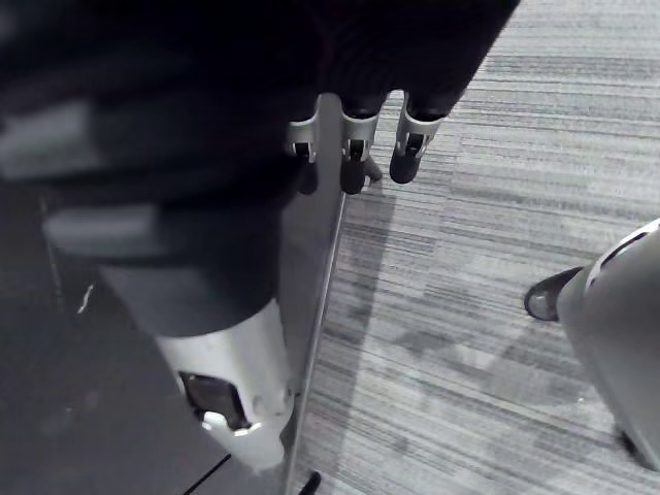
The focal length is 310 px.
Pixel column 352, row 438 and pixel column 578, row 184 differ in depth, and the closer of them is pixel column 578, row 184.
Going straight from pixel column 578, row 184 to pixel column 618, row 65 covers 19.3 cm.
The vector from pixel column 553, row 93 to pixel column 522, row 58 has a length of 8.2 cm.
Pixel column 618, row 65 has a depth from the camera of 47.5 cm.
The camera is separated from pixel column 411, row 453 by 60.5 cm.
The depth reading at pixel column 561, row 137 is 50.6 cm.
